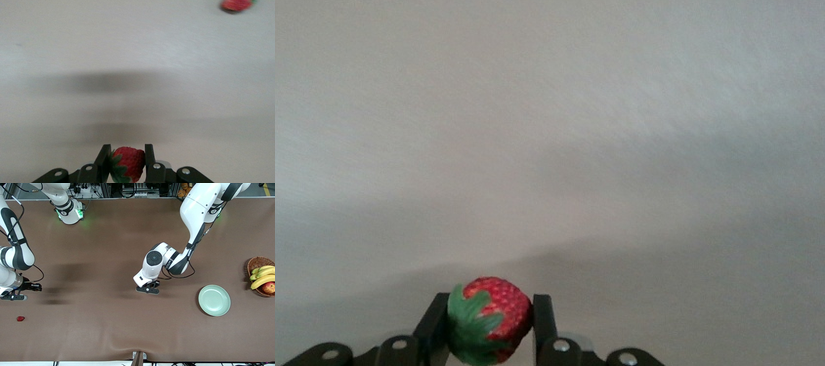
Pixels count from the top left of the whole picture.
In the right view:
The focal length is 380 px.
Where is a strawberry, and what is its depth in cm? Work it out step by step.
Location: (489, 334)
Edge pixels: (447, 322), (531, 322)
Apparent span = 531 - 447 = 84 px
Actual span ~ 3.0 cm
Depth = focal length * actual span / apparent span = 380 * 3.0 / 84 = 13.6 cm
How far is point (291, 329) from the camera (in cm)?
20.7
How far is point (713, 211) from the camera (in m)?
0.214
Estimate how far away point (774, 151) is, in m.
0.214
